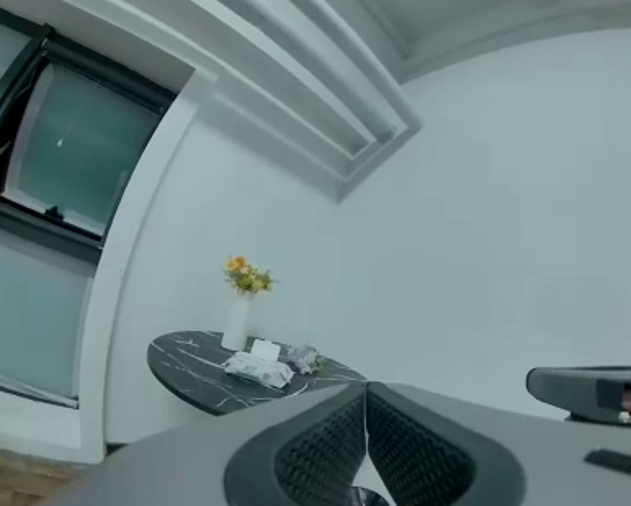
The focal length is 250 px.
Relative to the camera, is pixel 466,272 nearer than pixel 360,54?
=> yes
Between pixel 425,82 and pixel 378,279, which is nearer the lens?
=> pixel 378,279
Pixel 425,82 and pixel 456,94: distance?
=> 324 mm
What's the depth to pixel 188,311?
=> 1072 mm
Looking at this photo, what's the depth of pixel 353,329?
=> 1126 mm
